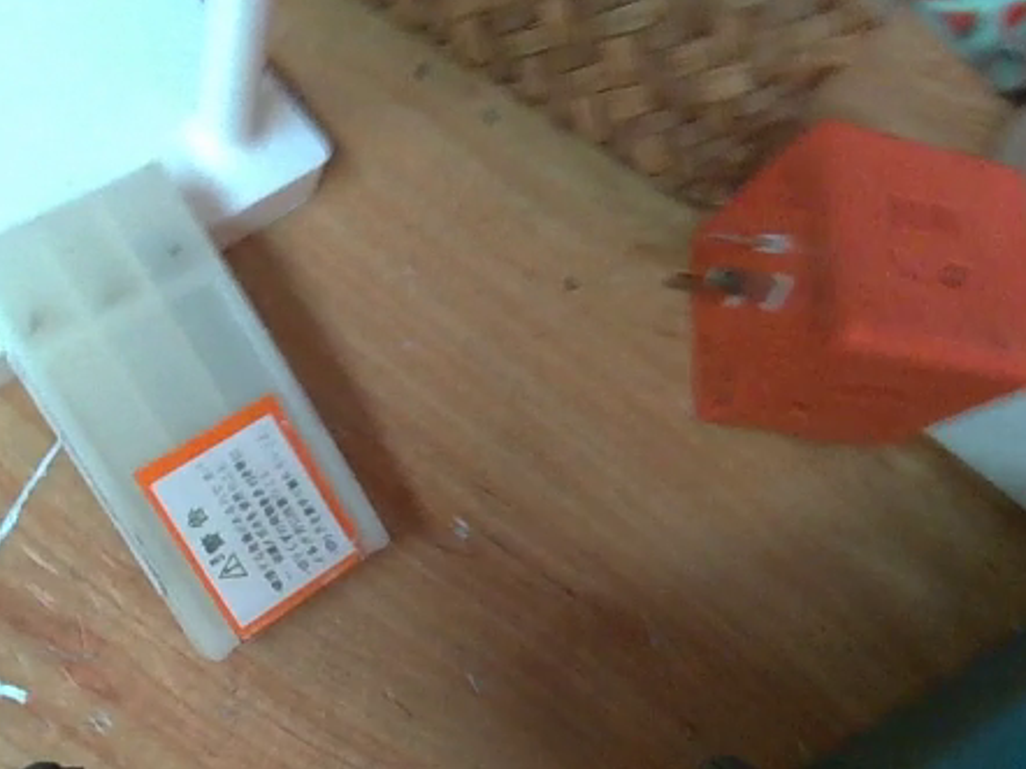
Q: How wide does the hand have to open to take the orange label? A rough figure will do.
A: 33 mm or so.
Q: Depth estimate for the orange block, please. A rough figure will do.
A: Its depth is about 199 mm.
